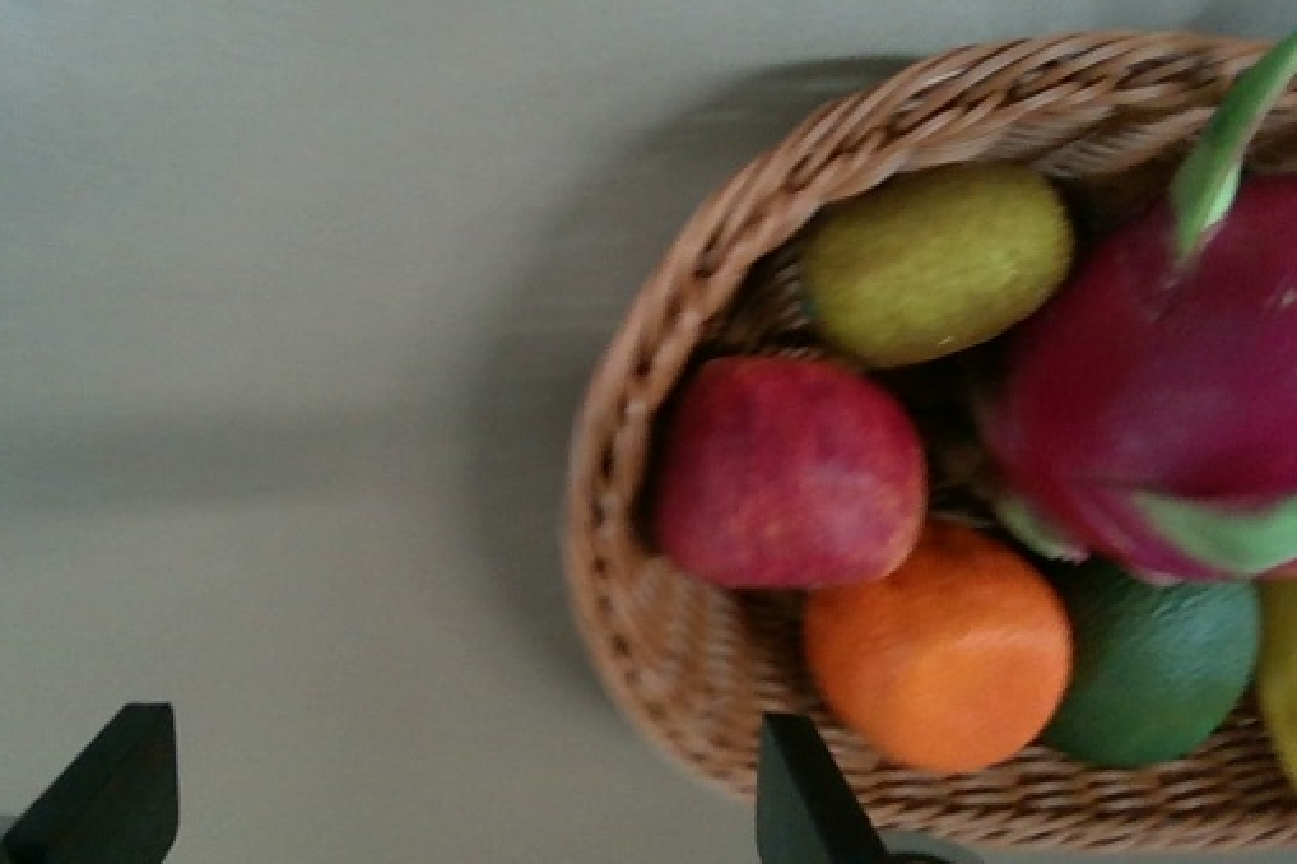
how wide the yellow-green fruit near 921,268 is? ~2 inches
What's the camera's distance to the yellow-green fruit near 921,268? ~9 inches
